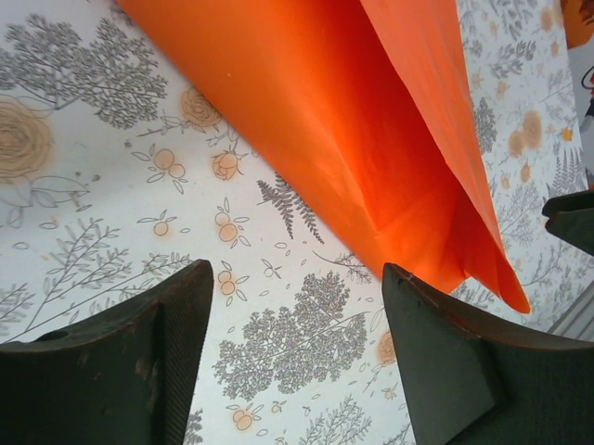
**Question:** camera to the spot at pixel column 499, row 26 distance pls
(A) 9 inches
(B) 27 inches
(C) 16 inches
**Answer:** (C) 16 inches

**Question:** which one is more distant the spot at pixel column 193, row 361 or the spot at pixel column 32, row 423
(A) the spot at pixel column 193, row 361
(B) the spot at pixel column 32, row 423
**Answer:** (A) the spot at pixel column 193, row 361

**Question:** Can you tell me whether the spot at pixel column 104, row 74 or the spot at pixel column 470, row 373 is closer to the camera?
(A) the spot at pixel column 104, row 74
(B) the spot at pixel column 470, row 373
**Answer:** (B) the spot at pixel column 470, row 373

